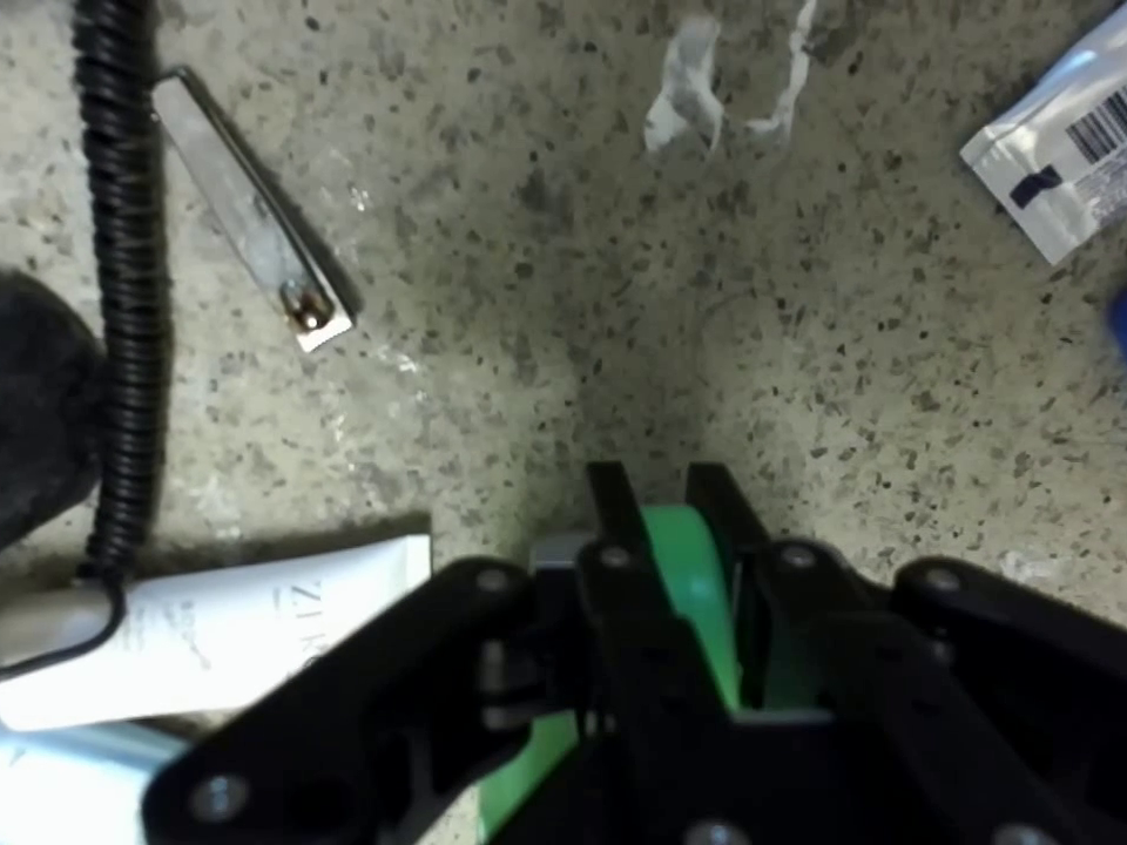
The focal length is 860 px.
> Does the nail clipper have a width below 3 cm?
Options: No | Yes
Yes
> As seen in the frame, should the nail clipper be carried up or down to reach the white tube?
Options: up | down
down
